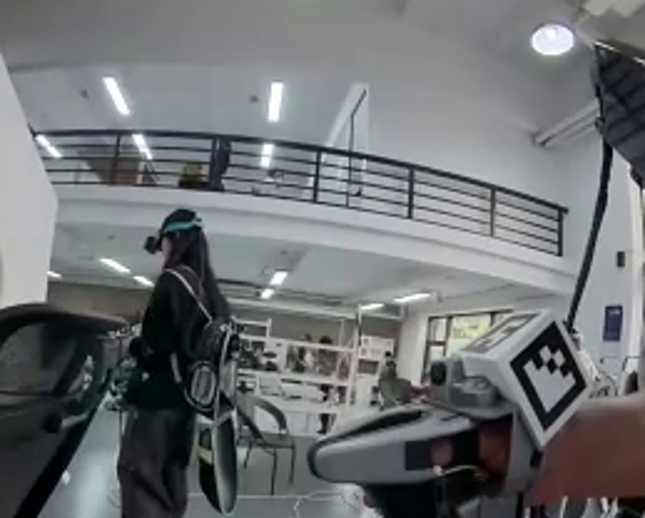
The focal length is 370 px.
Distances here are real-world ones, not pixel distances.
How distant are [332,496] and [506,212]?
16.431ft

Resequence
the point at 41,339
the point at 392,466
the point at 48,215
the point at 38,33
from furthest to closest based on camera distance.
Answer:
the point at 38,33 > the point at 48,215 > the point at 41,339 > the point at 392,466

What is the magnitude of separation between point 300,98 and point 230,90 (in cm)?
125.1

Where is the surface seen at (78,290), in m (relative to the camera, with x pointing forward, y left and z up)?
(6.867, 5.112, -0.468)

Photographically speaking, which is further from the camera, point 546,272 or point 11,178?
point 546,272

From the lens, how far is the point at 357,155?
17.832ft

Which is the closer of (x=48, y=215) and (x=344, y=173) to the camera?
(x=48, y=215)

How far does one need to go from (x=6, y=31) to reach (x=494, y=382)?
23.926ft

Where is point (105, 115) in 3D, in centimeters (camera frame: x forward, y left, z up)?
(674.6, 412.0, 309.4)

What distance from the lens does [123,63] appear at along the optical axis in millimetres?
5212

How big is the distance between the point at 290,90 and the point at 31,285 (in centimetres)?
579.8

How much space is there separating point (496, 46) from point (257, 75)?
3872mm

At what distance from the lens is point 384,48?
5753 mm

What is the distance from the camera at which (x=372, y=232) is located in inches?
195.82

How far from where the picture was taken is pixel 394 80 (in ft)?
19.38

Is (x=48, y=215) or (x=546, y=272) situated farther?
(x=546, y=272)

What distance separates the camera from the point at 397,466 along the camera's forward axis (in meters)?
0.21

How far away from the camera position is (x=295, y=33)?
5507mm

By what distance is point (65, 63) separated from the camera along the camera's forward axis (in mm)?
4938

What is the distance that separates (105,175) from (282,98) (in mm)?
3591

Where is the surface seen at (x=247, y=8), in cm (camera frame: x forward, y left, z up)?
(522.3, 89.8, 372.2)

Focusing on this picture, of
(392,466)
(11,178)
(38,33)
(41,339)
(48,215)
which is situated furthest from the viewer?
(38,33)

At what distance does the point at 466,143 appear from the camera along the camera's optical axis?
614.4 centimetres
